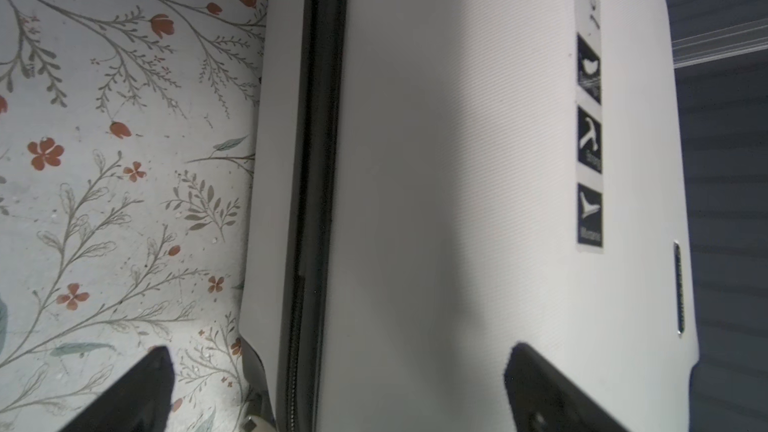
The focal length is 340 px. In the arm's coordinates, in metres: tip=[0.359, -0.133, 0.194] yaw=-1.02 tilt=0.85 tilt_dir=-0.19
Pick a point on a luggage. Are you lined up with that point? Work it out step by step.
Luggage: pixel (505, 64)
Where the gripper would land if lowered straight down: (175, 276)
Offset right in the picture ≈ 0.046 m
Offset up in the picture ≈ 0.084 m
Picture right, in the arm's axes = (cos(yaw), sin(yaw)) = (cos(-1.02), sin(-1.02)) = (0.523, -0.852)
Picture up, in the arm's axes = (-sin(yaw), cos(yaw)) = (0.852, 0.523)
Move = offset right · picture right + offset up · picture up = 0.046 · (0.523, -0.852) + 0.084 · (0.852, 0.523) = (0.096, 0.005) m
Goal = tip + move = (0.359, -0.133) + (0.096, 0.005) = (0.455, -0.128) m
Distance to move = √(0.096² + 0.005²) = 0.096 m
Lined up (within 0.02 m)? 0.096 ≥ 0.02, so no
